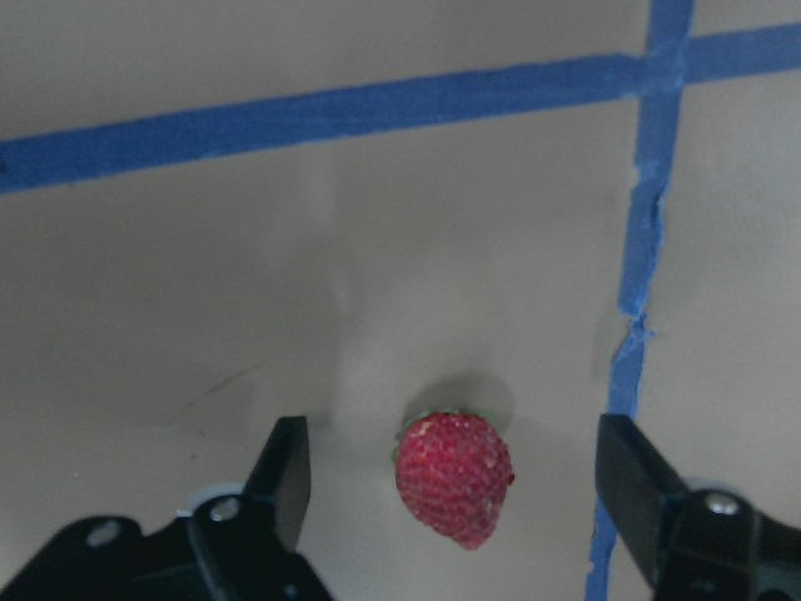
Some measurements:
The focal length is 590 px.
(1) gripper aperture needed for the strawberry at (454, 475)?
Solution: About 29 millimeters
